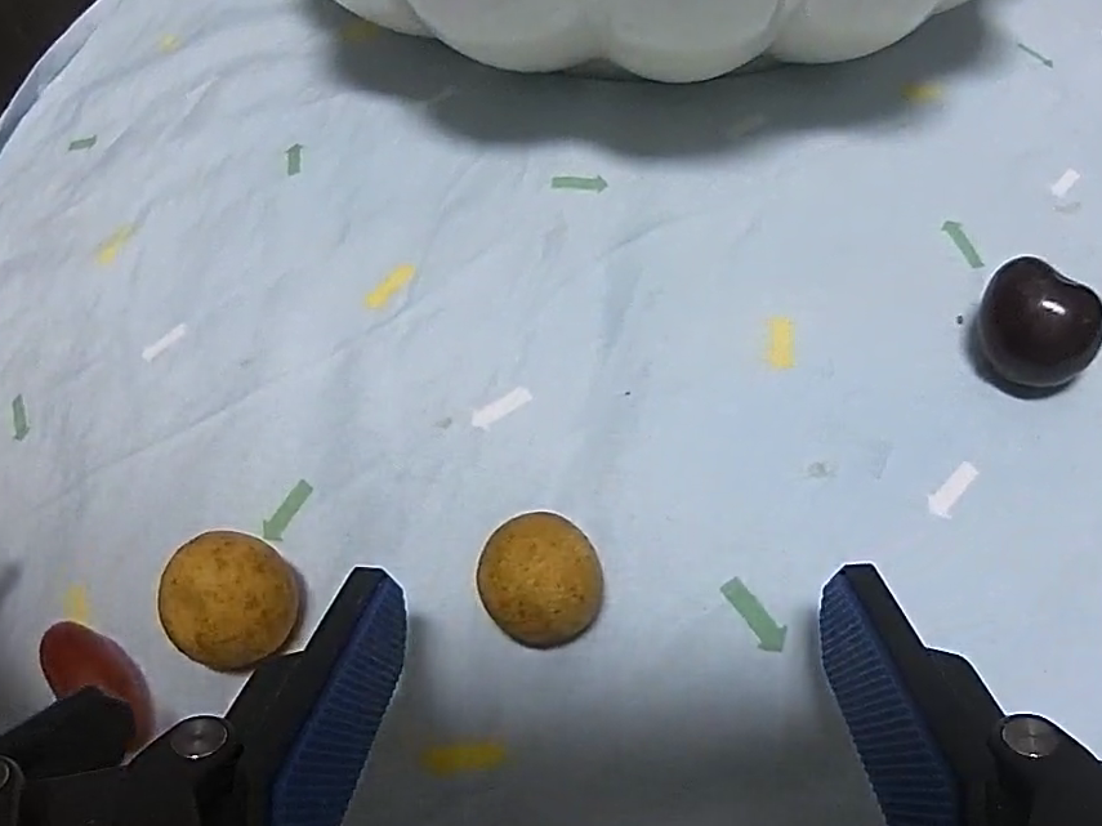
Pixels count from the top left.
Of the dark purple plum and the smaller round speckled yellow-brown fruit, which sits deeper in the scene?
The dark purple plum, it's more distant.
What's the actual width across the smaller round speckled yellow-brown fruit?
Just about 2.3 centimetres.
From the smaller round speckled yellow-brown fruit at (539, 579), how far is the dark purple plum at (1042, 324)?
About 11.3 centimetres.
